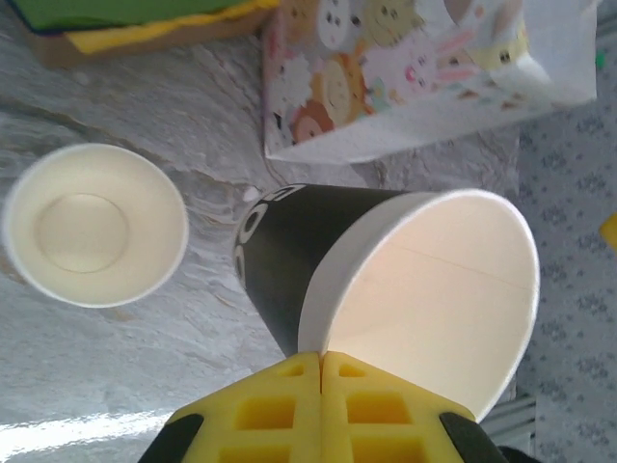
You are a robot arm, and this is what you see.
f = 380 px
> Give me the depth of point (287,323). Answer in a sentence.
Point (287,323) sits 10.8 centimeters from the camera.
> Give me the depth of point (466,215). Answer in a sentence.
Point (466,215) sits 12.6 centimeters from the camera.
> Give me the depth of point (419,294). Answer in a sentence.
Point (419,294) sits 15.9 centimeters from the camera.
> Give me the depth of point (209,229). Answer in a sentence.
Point (209,229) sits 37.0 centimeters from the camera.
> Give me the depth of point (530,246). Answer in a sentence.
Point (530,246) sits 11.9 centimeters from the camera.
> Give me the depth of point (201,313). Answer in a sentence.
Point (201,313) sits 36.2 centimeters from the camera.
